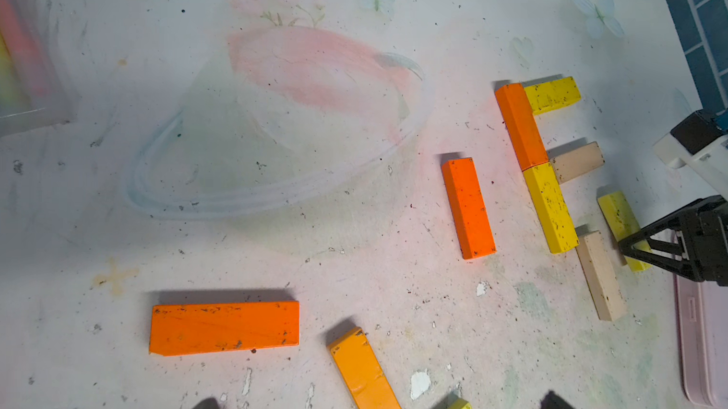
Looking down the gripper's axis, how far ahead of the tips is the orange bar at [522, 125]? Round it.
roughly 29 centimetres

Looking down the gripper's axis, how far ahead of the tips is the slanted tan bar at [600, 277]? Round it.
roughly 22 centimetres

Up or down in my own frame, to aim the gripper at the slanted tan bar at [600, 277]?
down

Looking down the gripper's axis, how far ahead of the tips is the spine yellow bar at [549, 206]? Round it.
roughly 24 centimetres

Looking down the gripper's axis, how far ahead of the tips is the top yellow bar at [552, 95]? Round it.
roughly 33 centimetres

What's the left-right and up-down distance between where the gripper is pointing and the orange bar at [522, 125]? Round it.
right 15 centimetres and up 1 centimetre

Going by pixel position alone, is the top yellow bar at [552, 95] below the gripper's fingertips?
no

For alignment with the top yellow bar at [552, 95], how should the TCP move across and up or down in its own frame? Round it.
right 20 centimetres and up 4 centimetres

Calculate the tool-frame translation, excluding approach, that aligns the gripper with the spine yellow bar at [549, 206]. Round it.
right 18 centimetres and down 6 centimetres

